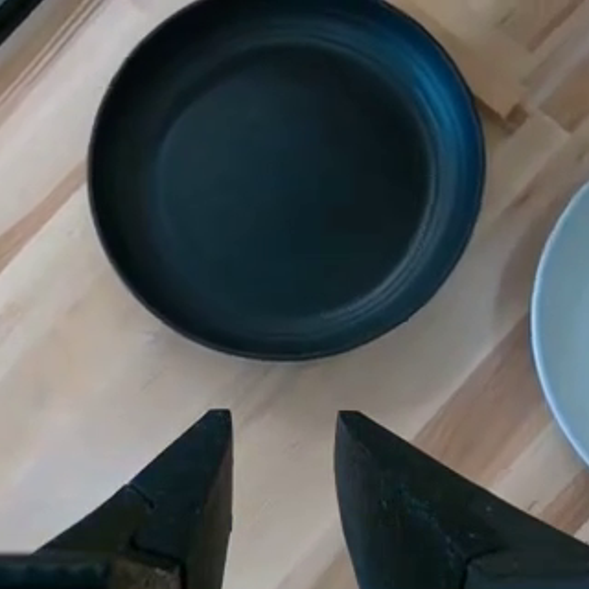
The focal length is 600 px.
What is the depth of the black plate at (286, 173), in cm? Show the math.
Actual size ~ 19.6 cm
Edge pixels: (89, 179), (483, 179)
Apparent size = 483 - 89 = 394 px
Depth = focal length * actual size / apparent size = 600 * 19.6 / 394 = 29.8 cm
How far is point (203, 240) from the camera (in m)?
0.31
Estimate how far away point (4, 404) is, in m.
0.32
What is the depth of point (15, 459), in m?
0.32
